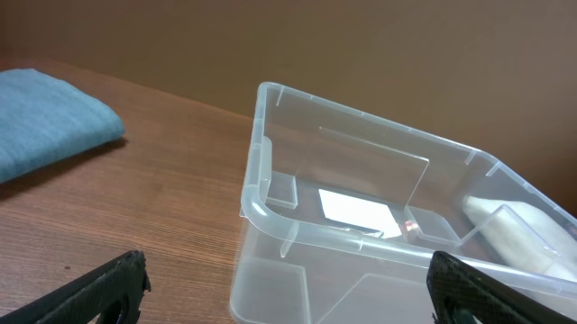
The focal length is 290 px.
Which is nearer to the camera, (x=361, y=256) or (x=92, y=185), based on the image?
(x=361, y=256)

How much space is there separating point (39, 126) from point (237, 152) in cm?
24.8

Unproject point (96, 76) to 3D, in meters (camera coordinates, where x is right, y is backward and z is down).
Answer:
(-0.359, -0.541, -0.162)

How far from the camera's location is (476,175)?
462 millimetres

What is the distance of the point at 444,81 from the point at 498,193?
26.4 centimetres

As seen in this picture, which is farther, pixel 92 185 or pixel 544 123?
pixel 544 123

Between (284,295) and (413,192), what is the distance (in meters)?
0.35

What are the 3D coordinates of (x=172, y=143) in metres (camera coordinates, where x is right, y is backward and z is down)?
(-0.175, -0.438, -0.029)

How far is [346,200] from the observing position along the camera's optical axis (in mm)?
450

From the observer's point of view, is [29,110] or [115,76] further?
[115,76]

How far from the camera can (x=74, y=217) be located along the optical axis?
0.918 ft

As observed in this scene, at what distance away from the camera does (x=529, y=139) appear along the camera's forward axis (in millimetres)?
663

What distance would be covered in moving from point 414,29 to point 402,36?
23 mm

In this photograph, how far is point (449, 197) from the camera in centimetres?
49.2

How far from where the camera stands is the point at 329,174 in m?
0.46

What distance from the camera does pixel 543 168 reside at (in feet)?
2.33

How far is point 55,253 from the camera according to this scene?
24.5 centimetres

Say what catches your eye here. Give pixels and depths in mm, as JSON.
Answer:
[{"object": "container", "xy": [280, 288], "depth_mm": 212}]
